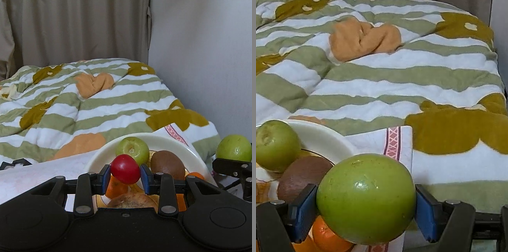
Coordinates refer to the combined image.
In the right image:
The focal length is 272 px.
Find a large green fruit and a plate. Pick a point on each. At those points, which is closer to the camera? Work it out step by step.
Large green fruit: at (366, 198), depth ~ 11.5 cm
Plate: at (335, 140), depth ~ 26.9 cm
Depths: 11.5 < 26.9
Closer: large green fruit
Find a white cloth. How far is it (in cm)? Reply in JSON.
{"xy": [397, 142], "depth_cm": 31.6}
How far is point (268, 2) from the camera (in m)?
1.064
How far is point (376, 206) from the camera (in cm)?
11.4
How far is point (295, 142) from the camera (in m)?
0.260
